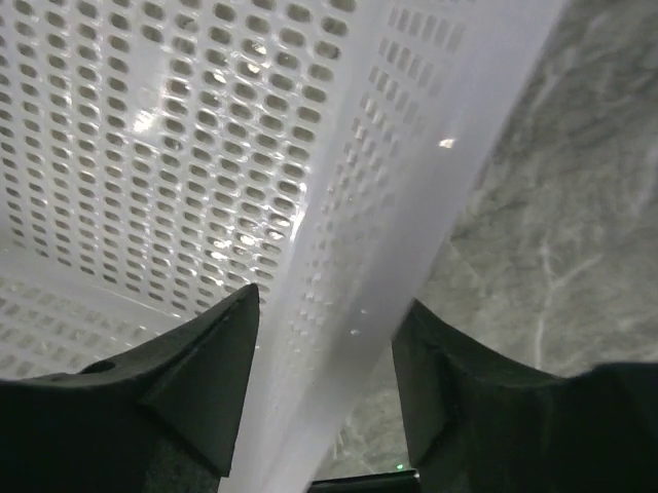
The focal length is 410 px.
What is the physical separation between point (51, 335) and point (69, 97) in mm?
131

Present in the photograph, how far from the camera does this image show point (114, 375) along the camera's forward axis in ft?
0.227

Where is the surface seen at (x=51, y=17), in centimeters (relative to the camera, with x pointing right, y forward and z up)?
(-13.0, 18.2, 10.3)

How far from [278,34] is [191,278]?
0.458 ft

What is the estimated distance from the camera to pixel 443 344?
0.090 metres

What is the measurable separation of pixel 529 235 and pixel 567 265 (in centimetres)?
2.6

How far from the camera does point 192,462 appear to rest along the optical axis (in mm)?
85

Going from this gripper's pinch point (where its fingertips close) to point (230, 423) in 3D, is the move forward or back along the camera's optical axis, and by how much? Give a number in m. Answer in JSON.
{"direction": "back", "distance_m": 0.036}

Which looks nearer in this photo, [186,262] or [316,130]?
[316,130]

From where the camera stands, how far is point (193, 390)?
8.6 cm

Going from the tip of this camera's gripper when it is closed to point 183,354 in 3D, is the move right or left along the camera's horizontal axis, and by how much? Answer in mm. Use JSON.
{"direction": "left", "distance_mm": 27}

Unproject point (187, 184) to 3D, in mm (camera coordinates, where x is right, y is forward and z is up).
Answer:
(-76, 206, 31)

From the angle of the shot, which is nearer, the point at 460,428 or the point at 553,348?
the point at 460,428

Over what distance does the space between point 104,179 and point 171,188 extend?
40 millimetres

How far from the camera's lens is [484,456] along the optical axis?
61 mm

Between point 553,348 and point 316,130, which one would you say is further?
point 553,348

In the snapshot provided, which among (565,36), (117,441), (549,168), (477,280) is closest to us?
(117,441)

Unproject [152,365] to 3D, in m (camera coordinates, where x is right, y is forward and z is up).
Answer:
(-0.035, 0.077, -0.023)

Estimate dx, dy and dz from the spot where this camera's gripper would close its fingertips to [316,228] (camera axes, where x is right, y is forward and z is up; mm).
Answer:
(-5, 51, 26)

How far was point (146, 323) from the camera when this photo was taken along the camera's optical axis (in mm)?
243

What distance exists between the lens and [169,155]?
0.204 m

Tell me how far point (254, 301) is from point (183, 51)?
118 mm

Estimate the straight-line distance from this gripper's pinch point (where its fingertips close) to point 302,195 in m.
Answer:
0.065

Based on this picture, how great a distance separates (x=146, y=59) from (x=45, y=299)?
156 mm

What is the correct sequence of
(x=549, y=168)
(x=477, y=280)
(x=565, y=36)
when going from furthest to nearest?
(x=477, y=280)
(x=549, y=168)
(x=565, y=36)

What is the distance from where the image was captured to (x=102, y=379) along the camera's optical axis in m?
0.064

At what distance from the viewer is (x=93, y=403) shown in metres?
0.052
